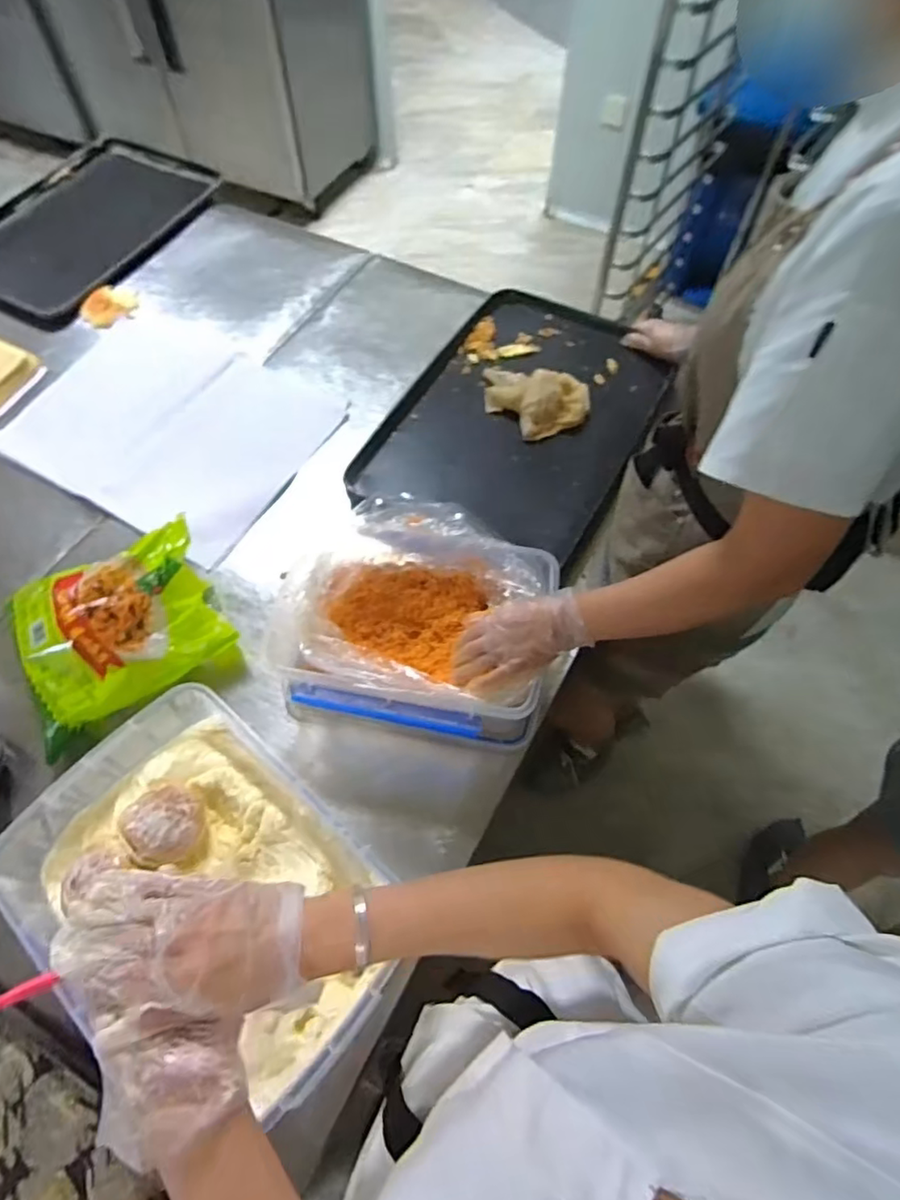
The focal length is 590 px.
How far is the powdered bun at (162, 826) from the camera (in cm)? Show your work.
Opposite edges: (117, 826), (206, 826)
Actual size ≈ 10.1 cm
Size in the image = 206 - 117 = 89 px
Depth = focal length * actual size / size in the image = 590 * 10.1 / 89 = 67.0 cm
